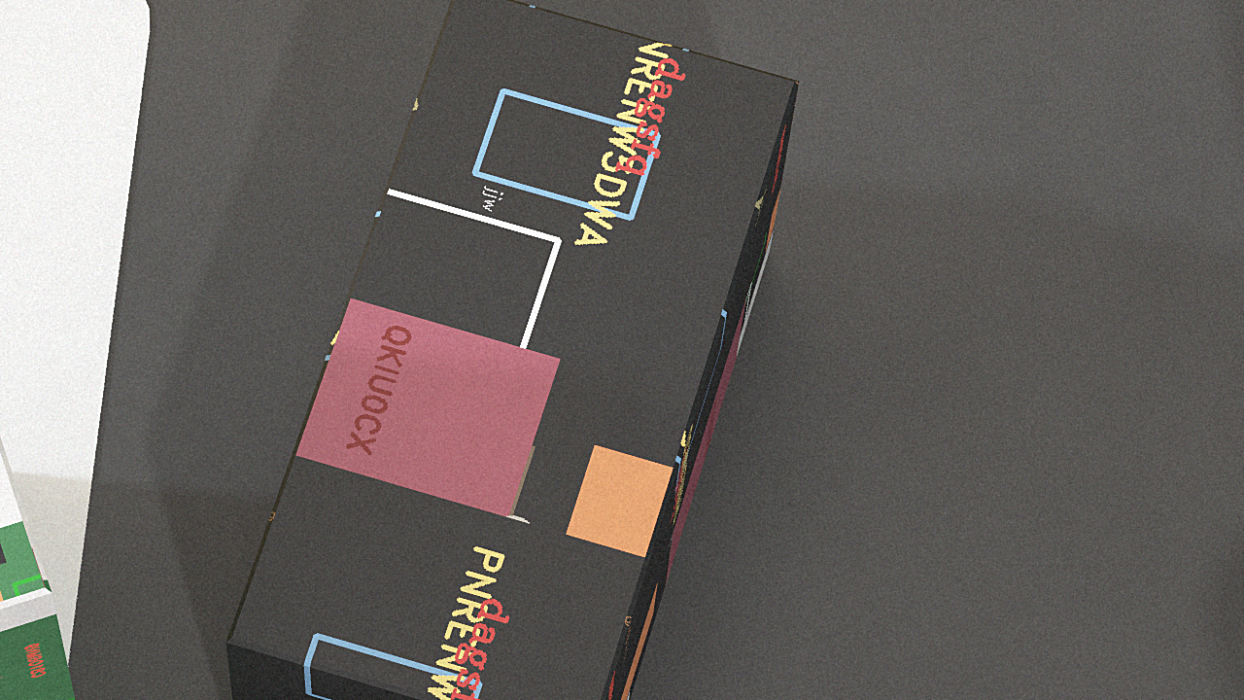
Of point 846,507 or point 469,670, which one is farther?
point 846,507

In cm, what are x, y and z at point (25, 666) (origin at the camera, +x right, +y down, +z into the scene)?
(-9.0, 4.8, 68.6)

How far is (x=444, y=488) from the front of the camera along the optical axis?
75.7 centimetres

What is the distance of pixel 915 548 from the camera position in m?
0.835

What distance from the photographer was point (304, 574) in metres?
0.750

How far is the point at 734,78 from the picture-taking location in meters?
0.789

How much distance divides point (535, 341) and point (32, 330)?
122 mm

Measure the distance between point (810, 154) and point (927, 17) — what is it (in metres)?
0.038

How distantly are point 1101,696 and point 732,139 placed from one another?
128 mm

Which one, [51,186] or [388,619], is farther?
[51,186]

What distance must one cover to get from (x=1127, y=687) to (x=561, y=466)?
0.426 ft

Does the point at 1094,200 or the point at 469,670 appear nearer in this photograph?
the point at 469,670

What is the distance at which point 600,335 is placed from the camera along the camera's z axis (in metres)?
0.769

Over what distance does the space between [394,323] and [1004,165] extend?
152mm

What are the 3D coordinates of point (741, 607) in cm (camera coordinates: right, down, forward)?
(2.2, 4.7, 82.9)

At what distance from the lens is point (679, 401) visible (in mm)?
765

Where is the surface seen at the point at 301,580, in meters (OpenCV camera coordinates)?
(-0.053, 0.038, 0.749)

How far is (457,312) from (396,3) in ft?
0.402

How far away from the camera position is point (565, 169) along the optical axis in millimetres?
781

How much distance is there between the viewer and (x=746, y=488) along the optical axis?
83.8 cm

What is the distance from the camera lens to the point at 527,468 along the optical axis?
2.489 ft
